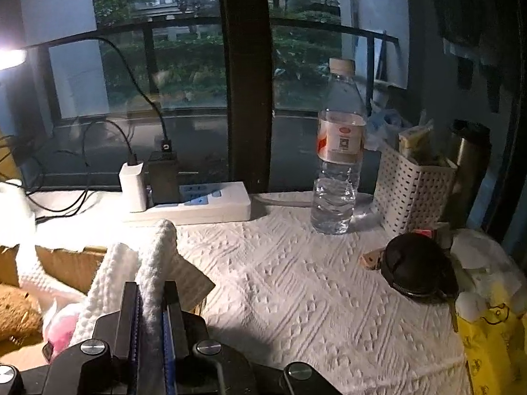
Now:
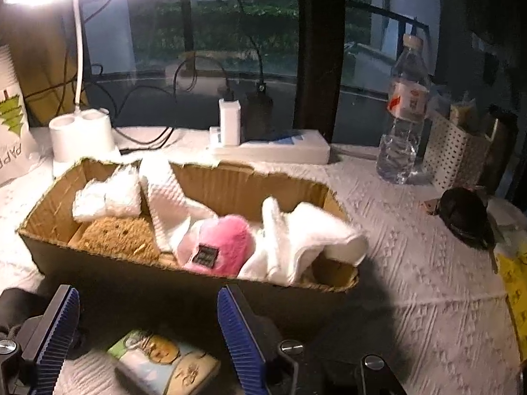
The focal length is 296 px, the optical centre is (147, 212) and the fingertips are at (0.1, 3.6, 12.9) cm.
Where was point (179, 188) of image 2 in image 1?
[44, 275]
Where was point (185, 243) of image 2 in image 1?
[46, 331]
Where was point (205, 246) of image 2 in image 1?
[48, 340]
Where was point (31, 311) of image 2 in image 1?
out of view
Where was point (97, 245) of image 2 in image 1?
out of view
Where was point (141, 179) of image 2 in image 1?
[16, 264]
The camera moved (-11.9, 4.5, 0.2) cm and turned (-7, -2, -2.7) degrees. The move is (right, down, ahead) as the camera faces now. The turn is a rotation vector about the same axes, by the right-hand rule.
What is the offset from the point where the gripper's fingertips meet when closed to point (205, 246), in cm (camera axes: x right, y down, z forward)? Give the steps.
In image 1: (48, 340)
Lens distortion: too large to triangulate
Estimated depth ≈ 22.1 cm
Right of the camera = (x − centre x) × depth / focal length = (205 − 147) × 22.1 / 296 = 4.3 cm
Down from the camera = (y − centre y) × depth / focal length = (246 − 212) × 22.1 / 296 = 2.5 cm
Offset = (right, down, depth) − fingertips = (4.3, 2.5, 22.1) − (0.1, 3.6, 12.9) = (4.2, -1.1, 9.2) cm
Between the fingers? no
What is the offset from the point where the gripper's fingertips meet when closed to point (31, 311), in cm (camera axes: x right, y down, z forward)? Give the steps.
In image 1: out of view, so can't triangulate
Estimated depth ≈ 23.0 cm
Right of the camera ≈ -10.0 cm
Down from the camera ≈ 8.6 cm
Offset = (right, down, depth) − fingertips = (-10.0, 8.6, 23.0) − (0.1, 3.6, 12.9) = (-10.1, 5.0, 10.1) cm
Between the fingers? no
